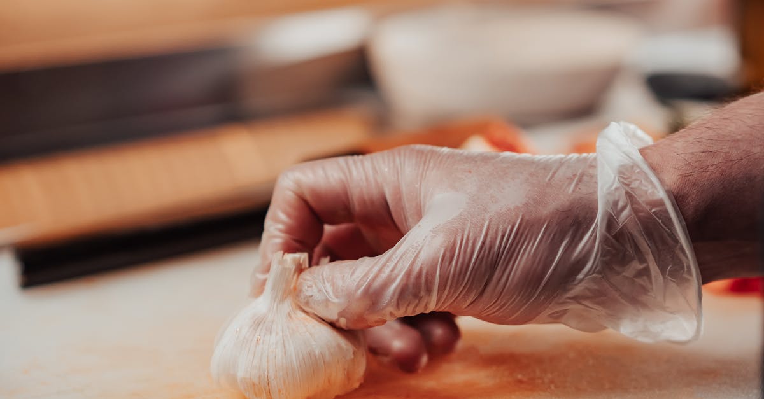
Please report the distance between the lens and the blurred bowl at pixel column 497, row 63. 75.8 centimetres.
How far is the blurred bowl at pixel column 497, row 63 away from the transparent plastic glove at pixel column 491, row 239? 38.9 centimetres.
Can you tell if the transparent plastic glove at pixel column 491, row 239 is closer to the camera than point column 235, row 168? (yes/no) Yes.
